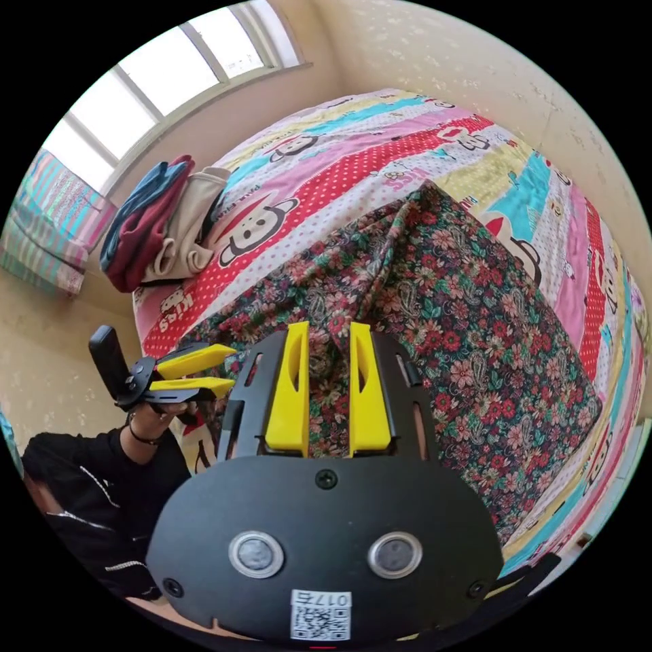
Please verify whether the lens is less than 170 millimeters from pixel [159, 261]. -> no
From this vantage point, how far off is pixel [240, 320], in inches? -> approx. 11.7 inches
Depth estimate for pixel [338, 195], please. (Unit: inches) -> approx. 13.3 inches
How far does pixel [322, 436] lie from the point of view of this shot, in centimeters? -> approx. 22.6 centimeters
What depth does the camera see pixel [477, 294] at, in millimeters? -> approx. 232 millimeters
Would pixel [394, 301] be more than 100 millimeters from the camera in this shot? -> yes
